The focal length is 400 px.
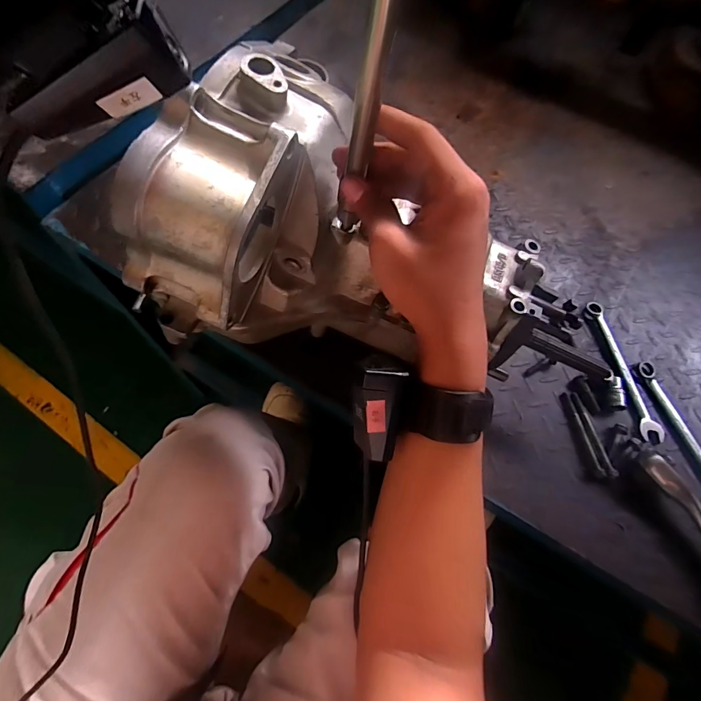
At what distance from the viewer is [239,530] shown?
40.4 centimetres

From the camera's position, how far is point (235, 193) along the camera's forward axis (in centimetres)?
25.3

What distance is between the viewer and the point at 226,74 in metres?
0.286

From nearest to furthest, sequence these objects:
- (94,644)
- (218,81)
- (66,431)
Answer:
(218,81)
(94,644)
(66,431)

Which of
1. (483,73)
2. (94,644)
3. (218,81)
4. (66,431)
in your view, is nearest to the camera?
(218,81)

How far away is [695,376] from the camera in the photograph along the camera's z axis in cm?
51.3

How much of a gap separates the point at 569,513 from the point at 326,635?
11.08 inches

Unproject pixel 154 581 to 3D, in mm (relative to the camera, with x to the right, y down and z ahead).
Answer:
(-185, 218, 381)

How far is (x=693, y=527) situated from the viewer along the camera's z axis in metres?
0.416

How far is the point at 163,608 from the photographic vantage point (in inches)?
15.06

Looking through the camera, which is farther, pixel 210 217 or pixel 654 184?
pixel 654 184

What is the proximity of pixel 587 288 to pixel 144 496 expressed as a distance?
1.966 ft

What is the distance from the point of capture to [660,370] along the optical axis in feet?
1.694

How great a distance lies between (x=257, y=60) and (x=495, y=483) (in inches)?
17.26

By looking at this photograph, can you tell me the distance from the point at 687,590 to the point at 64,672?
0.600 meters

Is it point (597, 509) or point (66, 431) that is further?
point (66, 431)

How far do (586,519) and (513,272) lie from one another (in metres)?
0.290

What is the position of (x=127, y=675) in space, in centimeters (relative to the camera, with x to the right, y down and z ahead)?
(-20.9, 30.4, 37.6)

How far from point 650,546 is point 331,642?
1.130ft

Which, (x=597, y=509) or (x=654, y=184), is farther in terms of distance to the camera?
(x=654, y=184)

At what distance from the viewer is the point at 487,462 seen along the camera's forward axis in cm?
44.3

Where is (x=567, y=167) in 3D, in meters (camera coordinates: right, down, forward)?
(0.344, -0.291, 0.641)

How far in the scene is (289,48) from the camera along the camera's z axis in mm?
357
